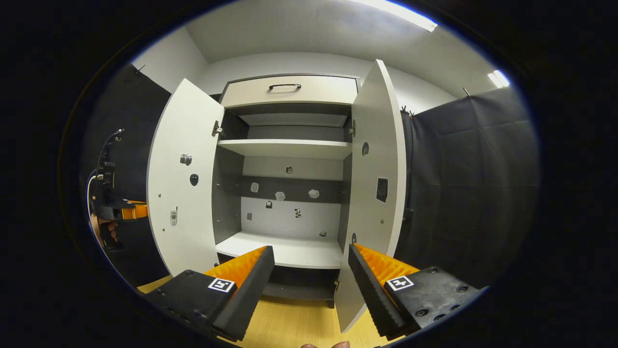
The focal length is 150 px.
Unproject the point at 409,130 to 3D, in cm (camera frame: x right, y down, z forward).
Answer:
(68.2, -42.5, 73.8)

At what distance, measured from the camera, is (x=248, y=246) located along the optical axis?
1.621ft

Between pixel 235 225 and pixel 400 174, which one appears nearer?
pixel 400 174

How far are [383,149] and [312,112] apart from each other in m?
0.377

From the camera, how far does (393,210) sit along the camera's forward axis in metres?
0.167

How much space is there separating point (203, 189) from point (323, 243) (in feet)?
1.777

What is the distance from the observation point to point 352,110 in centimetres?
41.0

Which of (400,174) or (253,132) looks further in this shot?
(253,132)

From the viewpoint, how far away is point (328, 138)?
0.635m

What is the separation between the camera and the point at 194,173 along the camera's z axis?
0.326 metres

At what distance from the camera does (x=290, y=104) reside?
410 mm

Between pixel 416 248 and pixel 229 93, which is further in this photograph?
pixel 416 248

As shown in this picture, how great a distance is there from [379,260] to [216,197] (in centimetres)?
54.7

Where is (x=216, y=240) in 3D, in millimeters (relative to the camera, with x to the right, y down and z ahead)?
(-366, 243, 439)

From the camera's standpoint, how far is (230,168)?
54.1 cm

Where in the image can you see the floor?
(294, 324)

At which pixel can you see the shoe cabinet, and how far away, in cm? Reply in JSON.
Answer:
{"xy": [289, 89], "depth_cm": 38.6}

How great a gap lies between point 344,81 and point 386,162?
1.419 feet

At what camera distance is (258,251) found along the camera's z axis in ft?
0.402
